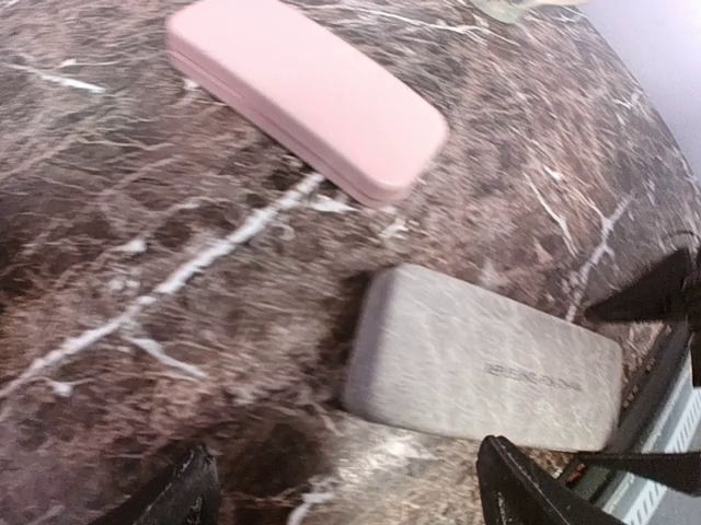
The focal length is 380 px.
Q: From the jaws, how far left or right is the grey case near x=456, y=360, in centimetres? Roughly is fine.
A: right: 4
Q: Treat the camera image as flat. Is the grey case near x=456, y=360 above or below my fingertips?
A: above
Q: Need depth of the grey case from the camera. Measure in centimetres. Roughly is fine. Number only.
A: 14
